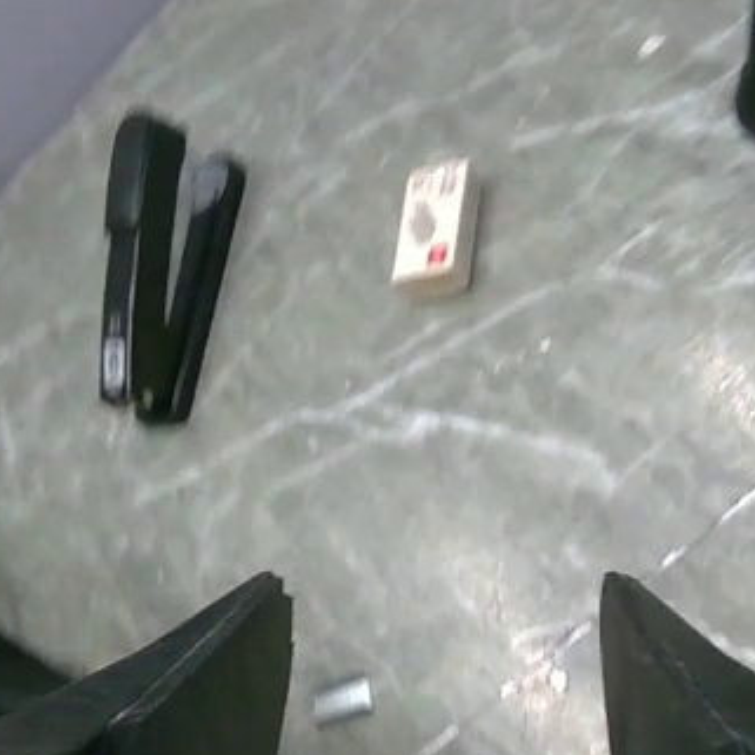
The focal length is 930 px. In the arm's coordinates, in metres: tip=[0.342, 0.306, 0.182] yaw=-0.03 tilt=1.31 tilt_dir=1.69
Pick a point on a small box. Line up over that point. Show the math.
Small box: at (441, 210)
Spot straight below the gripper: (730, 725)
Gap right in the image ≈ -0.093 m
Gap up in the image ≈ 0.212 m
Image right, in the arm's axes = (cos(yaw), sin(yaw)) = (cos(-0.03), sin(-0.03)) = (1.000, -0.030)
Image up, in the arm's axes = (-sin(yaw), cos(yaw)) = (0.030, 1.000)
Move = gap right * image right + gap up * image up = -0.093 * (1.000, -0.030) + 0.212 * (0.030, 1.000) = (-0.087, 0.215) m
Target = tip + move = (0.342, 0.306) + (-0.087, 0.215) = (0.255, 0.521) m
Length of the move = sqrt((-0.087)^2 + 0.215^2) = 0.232 m
Lined up to begin with (within 0.02 m)? 0.232 >= 0.02, so no
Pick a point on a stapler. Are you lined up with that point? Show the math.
Stapler: at (154, 351)
Spot straight below the gripper: (730, 725)
Gap right in the image ≈ -0.247 m
Gap up in the image ≈ 0.185 m
Image right, in the arm's axes = (cos(yaw), sin(yaw)) = (cos(-0.03), sin(-0.03)) = (1.000, -0.030)
Image up, in the arm's axes = (-sin(yaw), cos(yaw)) = (0.030, 1.000)
Move = gap right * image right + gap up * image up = -0.247 * (1.000, -0.030) + 0.185 * (0.030, 1.000) = (-0.241, 0.192) m
Target = tip + move = (0.342, 0.306) + (-0.241, 0.192) = (0.101, 0.498) m
Length of the move = sqrt((-0.241)^2 + 0.192^2) = 0.308 m
Lined up (within 0.02 m)? 0.308 >= 0.02, so no
